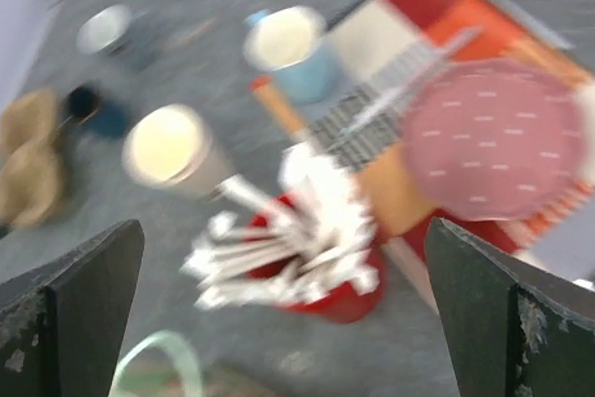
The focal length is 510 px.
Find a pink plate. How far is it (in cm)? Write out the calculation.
Location: (493, 129)
Endpoints: (405, 150), (583, 130)
Span in pixels = sqrt((583 - 405)^2 + (150 - 130)^2) = 179 px
Actual span ≈ 18.7 cm
Depth = focal length * actual span / span in pixels = 510 * 18.7 / 179 = 53.3 cm
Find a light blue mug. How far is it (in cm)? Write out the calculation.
Location: (305, 80)
Endpoints: (277, 12), (305, 102)
Span in pixels = sqrt((305 - 277)^2 + (102 - 12)^2) = 94 px
Actual span ≈ 11.6 cm
Depth = focal length * actual span / span in pixels = 510 * 11.6 / 94 = 62.9 cm
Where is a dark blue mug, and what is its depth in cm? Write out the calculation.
Location: (90, 110)
Endpoints: (86, 129), (106, 99)
Span in pixels = sqrt((106 - 86)^2 + (129 - 99)^2) = 36 px
Actual span ≈ 5.0 cm
Depth = focal length * actual span / span in pixels = 510 * 5.0 / 36 = 70.8 cm
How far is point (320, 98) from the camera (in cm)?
65.7
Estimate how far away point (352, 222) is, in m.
0.38
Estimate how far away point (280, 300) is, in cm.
36.5
